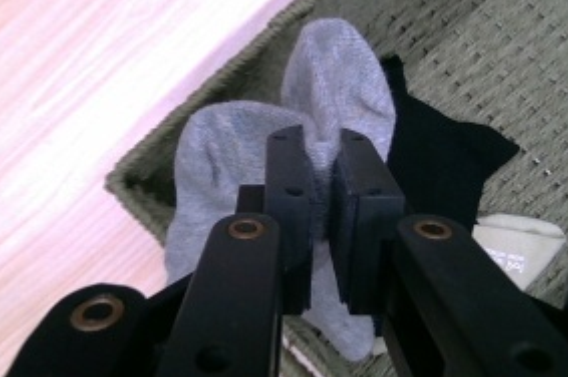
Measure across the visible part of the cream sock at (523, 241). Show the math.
Actual size ≈ 4.1 cm
Opposite edges: (497, 215), (546, 264)
Size in pixels = √((546 − 497)² + (264 − 215)²) = 69 px
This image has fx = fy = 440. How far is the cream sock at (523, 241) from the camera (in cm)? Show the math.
Depth = focal length × actual size ÷ size in pixels = 440 × 4.1 ÷ 69 = 26.1 cm
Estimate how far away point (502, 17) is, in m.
0.298
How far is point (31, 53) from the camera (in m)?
0.307
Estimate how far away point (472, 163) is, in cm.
27.7
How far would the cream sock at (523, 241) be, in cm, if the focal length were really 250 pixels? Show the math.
Depth = focal length × actual size ÷ size in pixels = 250 × 4.1 ÷ 69 = 14.9 cm
